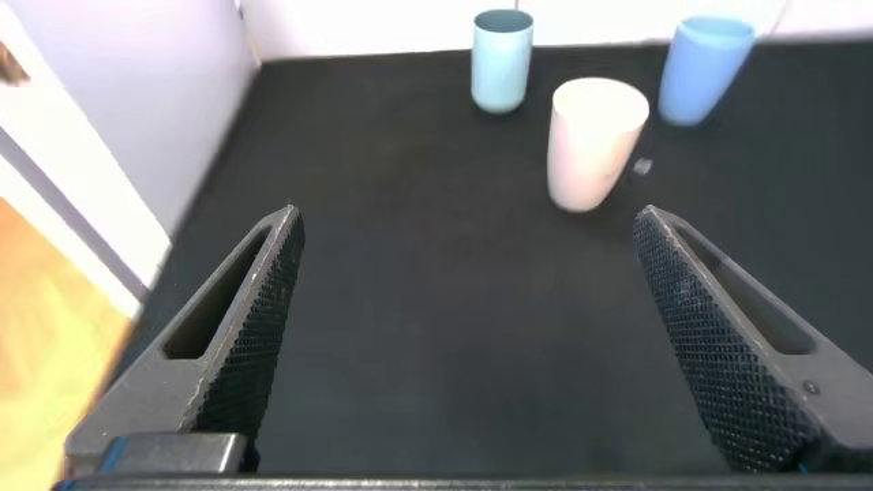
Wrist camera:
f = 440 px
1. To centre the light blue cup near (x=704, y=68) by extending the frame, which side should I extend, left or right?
Right
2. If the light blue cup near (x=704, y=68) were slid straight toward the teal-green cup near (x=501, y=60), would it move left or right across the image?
Left
